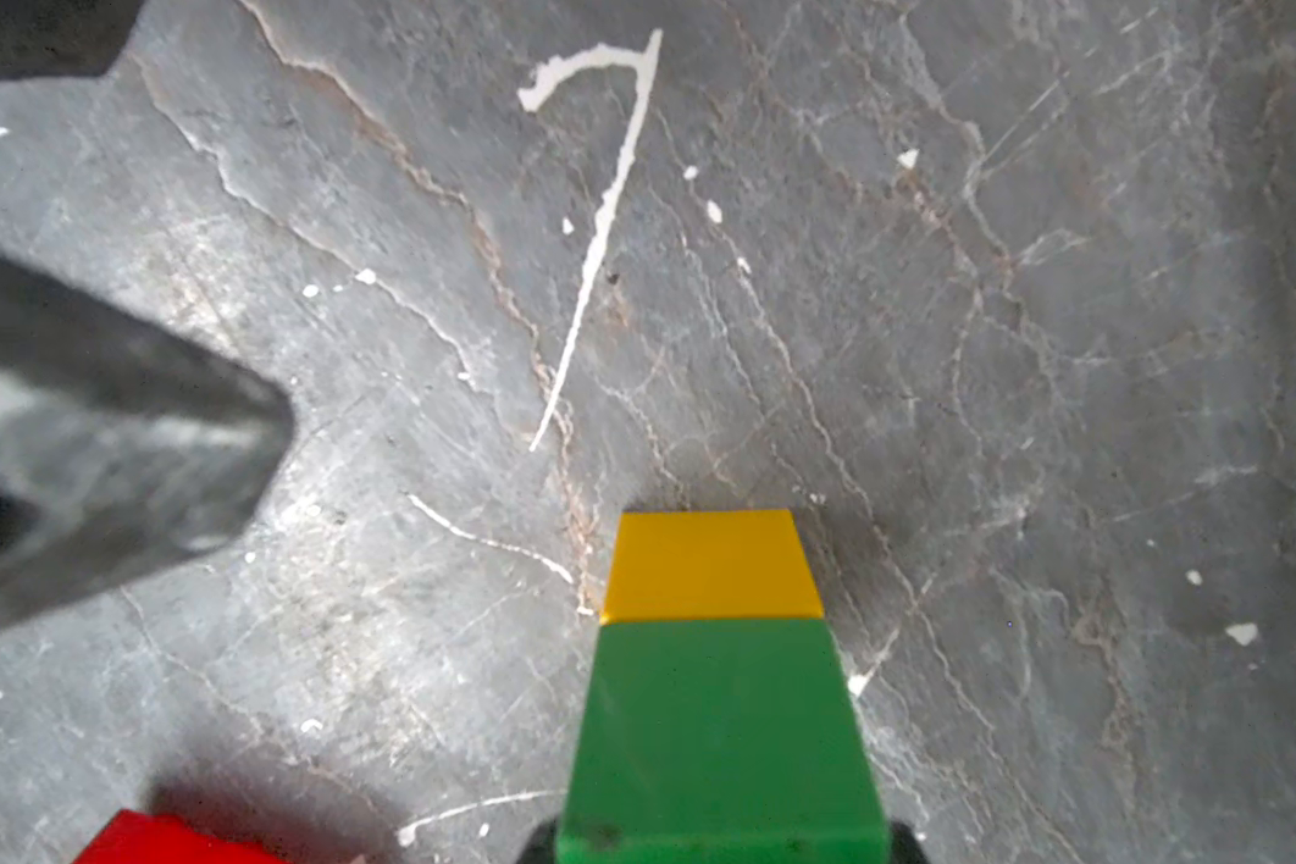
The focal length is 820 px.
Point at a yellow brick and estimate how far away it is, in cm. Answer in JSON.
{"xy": [694, 568], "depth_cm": 12.9}
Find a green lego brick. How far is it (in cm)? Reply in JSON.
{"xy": [719, 823], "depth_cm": 7.9}
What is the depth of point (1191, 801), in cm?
17.0
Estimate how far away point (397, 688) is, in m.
0.153
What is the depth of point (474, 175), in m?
0.133
